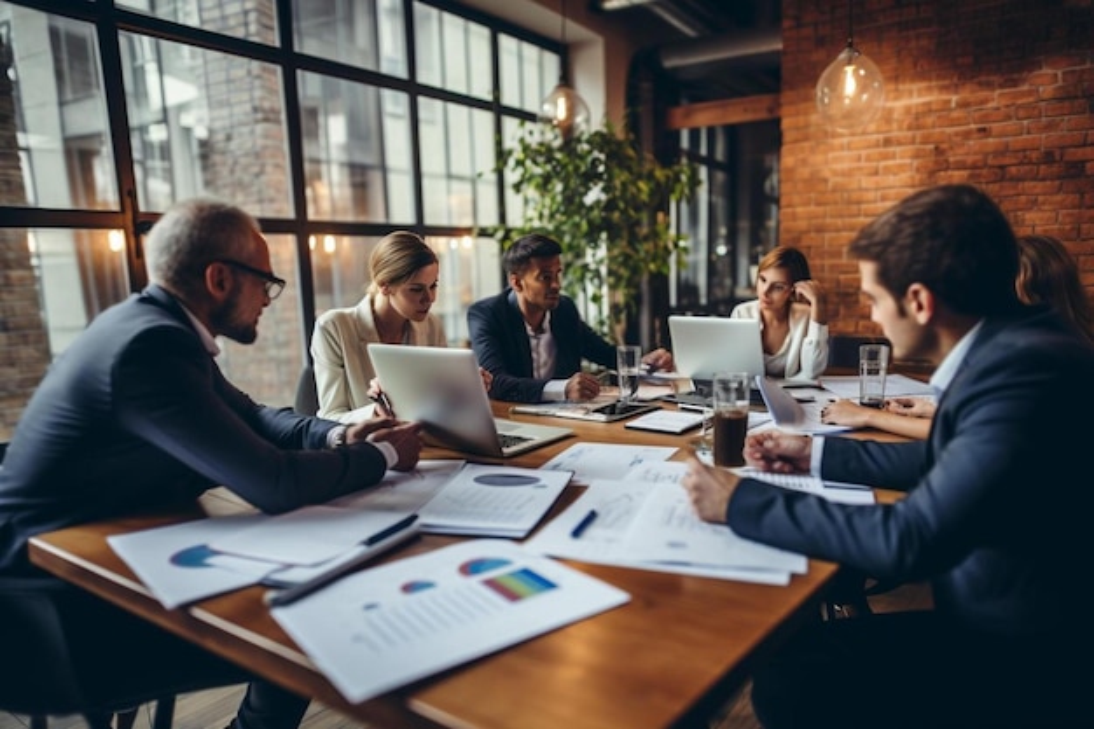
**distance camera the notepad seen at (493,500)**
about 106.1 centimeters

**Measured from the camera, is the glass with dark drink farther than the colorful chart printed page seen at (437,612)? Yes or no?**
yes

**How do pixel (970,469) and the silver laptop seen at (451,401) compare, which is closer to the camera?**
pixel (970,469)

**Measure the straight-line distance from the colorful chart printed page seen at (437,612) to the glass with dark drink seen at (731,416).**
about 54.2 centimeters

